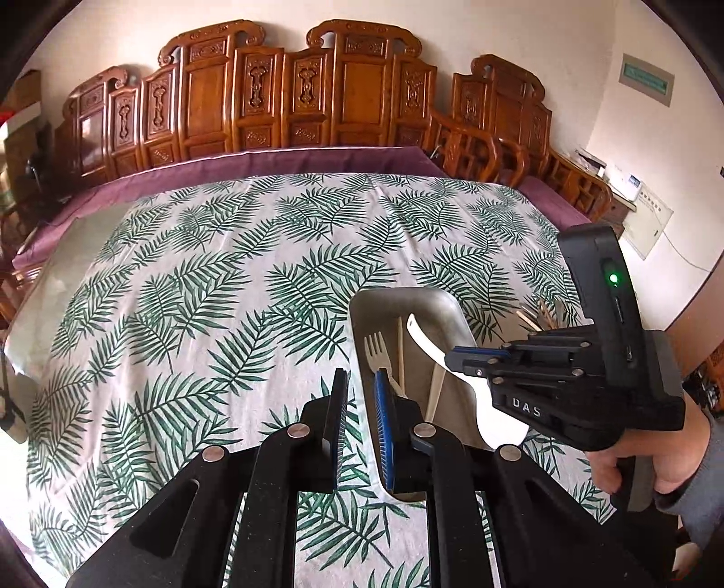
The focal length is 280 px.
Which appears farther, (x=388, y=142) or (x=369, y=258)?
(x=388, y=142)

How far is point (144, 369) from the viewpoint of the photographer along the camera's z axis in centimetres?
24.8

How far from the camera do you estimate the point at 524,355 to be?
0.592 ft

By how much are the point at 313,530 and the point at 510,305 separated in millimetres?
388

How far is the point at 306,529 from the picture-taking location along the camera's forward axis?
0.586ft

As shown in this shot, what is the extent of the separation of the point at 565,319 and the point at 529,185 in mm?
1040

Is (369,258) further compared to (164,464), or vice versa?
(369,258)

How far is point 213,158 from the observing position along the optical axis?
3.074 feet

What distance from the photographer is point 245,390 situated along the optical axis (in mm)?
258

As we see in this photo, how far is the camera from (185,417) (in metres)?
0.226

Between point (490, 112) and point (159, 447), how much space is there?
1701 mm

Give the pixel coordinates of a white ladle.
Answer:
[419,337]

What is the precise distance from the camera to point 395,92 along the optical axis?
98.1cm

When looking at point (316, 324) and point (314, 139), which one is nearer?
point (316, 324)

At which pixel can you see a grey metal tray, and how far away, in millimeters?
(446, 312), 312 millimeters

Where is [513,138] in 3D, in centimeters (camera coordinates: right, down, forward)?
(84.6, -94.6, 117.2)

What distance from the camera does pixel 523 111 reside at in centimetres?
107.0

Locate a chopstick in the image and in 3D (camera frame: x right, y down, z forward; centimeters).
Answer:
(400,348), at (4.3, 4.6, 30.7)

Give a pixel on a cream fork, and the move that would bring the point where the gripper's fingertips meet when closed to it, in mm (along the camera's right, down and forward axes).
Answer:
[376,351], offset (16, 11, 163)

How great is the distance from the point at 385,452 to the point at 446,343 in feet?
0.840

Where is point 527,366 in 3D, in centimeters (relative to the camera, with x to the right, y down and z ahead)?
(10.6, 3.8, 15.3)
